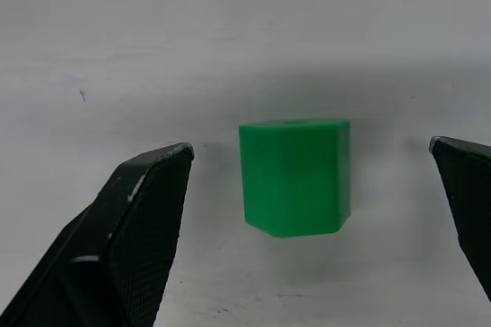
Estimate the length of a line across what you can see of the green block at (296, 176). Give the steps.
Physical size ≈ 2.9 cm
Edge pixels: (294, 121), (300, 236)
Size in the image = √((300 − 294)² + (236 − 121)²) = 115 px
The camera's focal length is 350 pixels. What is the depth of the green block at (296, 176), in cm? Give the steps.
Distance = focal length × physical size / size in the image = 350 × 2.9 / 115 = 8.8 cm
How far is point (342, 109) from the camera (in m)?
0.113
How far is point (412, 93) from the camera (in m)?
0.115
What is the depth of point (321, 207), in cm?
9.0
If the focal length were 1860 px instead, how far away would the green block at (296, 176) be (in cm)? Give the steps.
Distance = focal length × physical size / size in the image = 1860 × 2.9 / 115 = 46.9 cm
